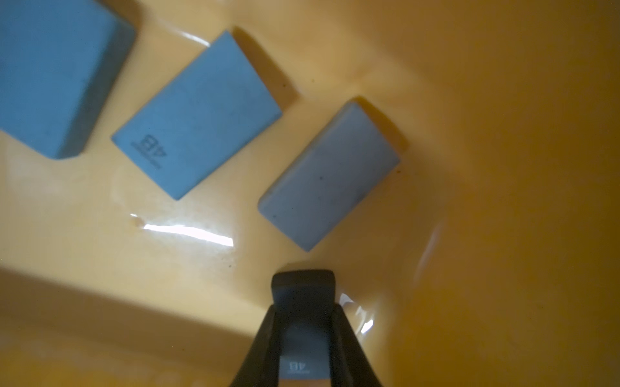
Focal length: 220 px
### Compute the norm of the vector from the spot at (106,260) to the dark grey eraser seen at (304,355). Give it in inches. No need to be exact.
About 3 inches

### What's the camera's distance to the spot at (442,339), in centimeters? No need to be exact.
About 8 centimeters

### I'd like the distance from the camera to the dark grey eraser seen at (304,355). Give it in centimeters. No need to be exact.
About 9 centimeters

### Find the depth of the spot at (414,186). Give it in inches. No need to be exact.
About 3 inches

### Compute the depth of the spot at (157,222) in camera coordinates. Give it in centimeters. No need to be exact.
About 8 centimeters

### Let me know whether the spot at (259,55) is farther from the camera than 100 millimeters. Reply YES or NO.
NO

